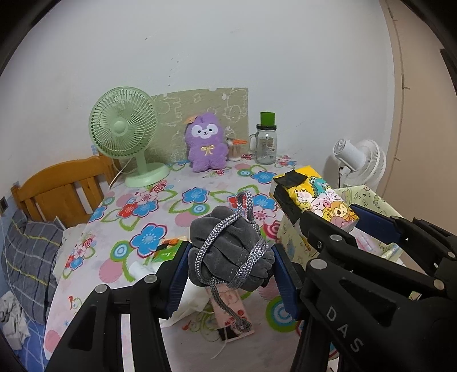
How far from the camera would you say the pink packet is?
22 cm

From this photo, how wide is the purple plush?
13 cm

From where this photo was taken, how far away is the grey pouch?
10 cm

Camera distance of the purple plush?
57 cm

